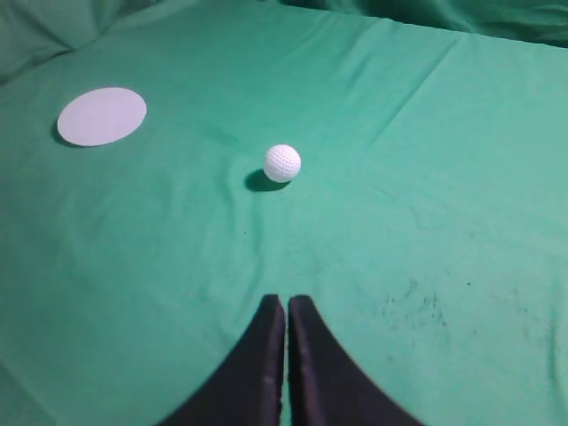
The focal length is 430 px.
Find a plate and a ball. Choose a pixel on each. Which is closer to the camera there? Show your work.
Plate: pixel (102, 116), depth ≈ 61.8 cm
Ball: pixel (282, 163), depth ≈ 45.4 cm
Depths: 45.4 < 61.8
Closer: ball
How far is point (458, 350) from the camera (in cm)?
32.4
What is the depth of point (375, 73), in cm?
61.0
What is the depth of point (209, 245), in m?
0.432
